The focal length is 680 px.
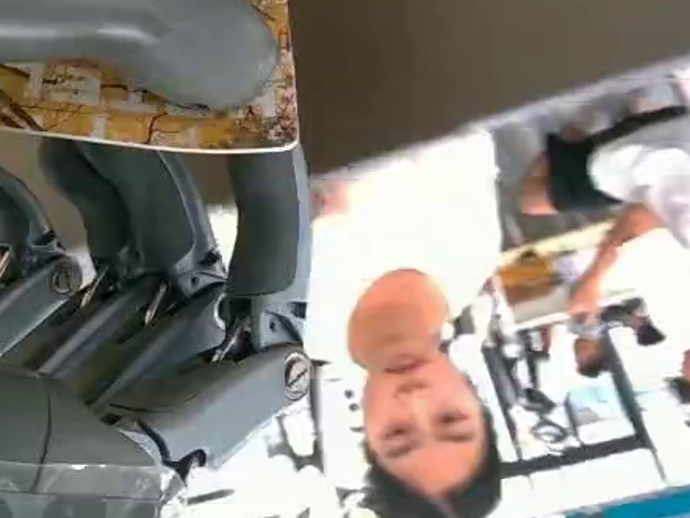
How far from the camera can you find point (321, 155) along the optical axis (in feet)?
0.848

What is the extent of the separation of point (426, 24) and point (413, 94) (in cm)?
3.5

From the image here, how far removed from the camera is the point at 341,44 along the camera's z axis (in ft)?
0.911

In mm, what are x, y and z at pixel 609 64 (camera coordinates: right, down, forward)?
(97, -73, 263)

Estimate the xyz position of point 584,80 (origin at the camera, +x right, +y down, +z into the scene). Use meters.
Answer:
(0.088, -0.067, 0.262)

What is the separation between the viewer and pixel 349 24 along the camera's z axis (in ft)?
0.924

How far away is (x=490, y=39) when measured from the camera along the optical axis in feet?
0.891

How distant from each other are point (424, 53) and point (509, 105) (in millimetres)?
40

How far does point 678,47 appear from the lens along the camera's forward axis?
0.858 feet

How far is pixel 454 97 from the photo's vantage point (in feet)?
0.862

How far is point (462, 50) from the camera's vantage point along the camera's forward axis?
0.888 feet

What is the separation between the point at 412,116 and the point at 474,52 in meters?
0.038

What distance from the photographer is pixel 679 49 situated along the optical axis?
26.1 centimetres

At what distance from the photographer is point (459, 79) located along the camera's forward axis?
266 millimetres

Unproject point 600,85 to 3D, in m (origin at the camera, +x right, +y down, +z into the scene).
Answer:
(0.093, -0.065, 0.262)
